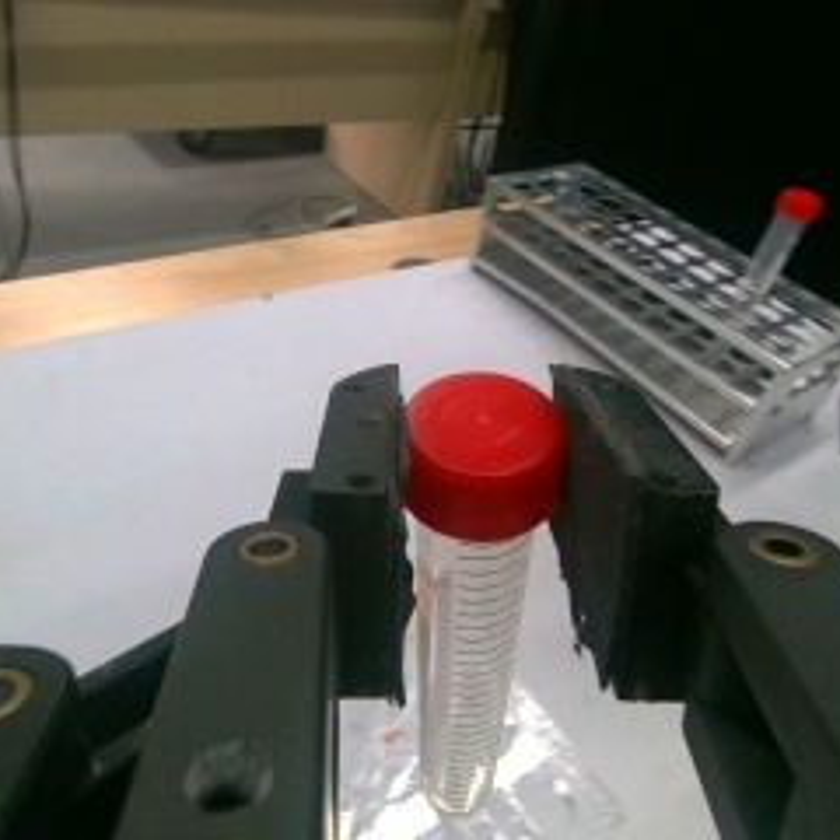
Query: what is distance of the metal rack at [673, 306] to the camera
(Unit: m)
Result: The camera is 0.480 m from the metal rack at [673, 306].
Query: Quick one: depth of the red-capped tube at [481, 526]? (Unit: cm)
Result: Somewhere near 9.6 cm.
